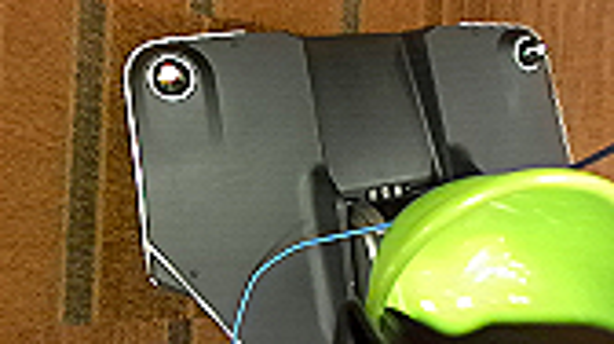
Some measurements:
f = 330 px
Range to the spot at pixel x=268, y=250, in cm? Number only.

39.6

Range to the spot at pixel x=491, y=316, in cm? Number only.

13.8

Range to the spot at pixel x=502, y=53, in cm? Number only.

53.2

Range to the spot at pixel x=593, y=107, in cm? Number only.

97.4

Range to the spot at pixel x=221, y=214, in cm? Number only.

39.5

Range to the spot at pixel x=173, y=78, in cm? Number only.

39.2

